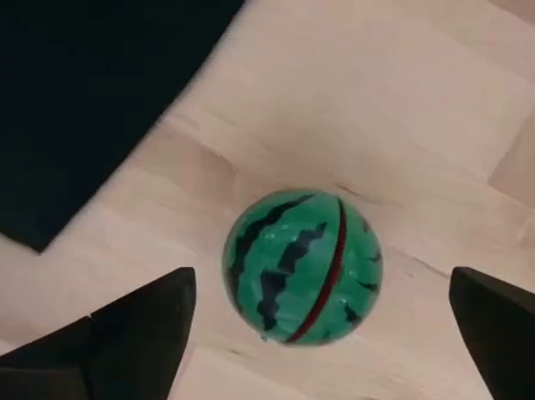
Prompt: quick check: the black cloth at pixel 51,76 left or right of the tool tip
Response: Left

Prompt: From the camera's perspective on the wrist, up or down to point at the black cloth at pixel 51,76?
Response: Up

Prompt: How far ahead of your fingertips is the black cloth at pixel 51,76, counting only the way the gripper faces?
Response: 8.1 centimetres

